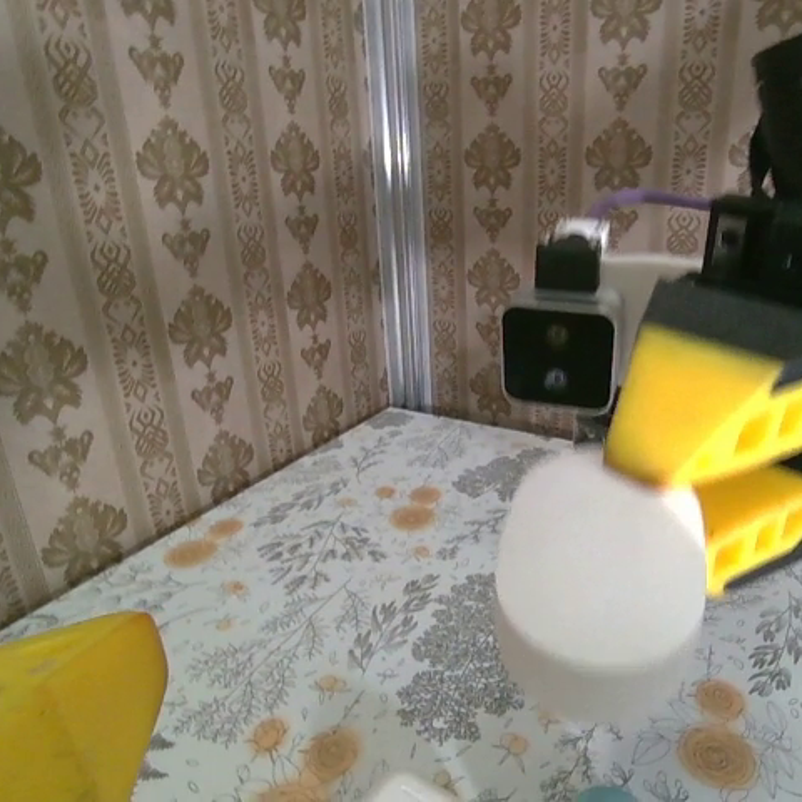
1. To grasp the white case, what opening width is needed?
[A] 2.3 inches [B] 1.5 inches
B
